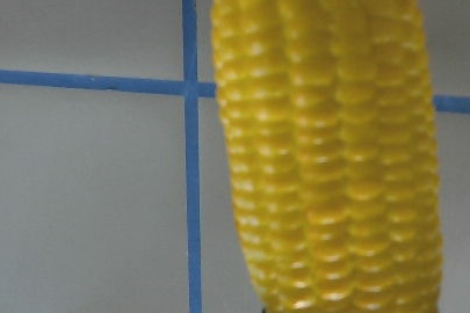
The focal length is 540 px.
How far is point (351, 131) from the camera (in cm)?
10.7
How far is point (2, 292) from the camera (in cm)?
43.0
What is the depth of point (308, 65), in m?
0.105
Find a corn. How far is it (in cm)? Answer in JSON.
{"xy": [319, 55], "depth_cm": 10.5}
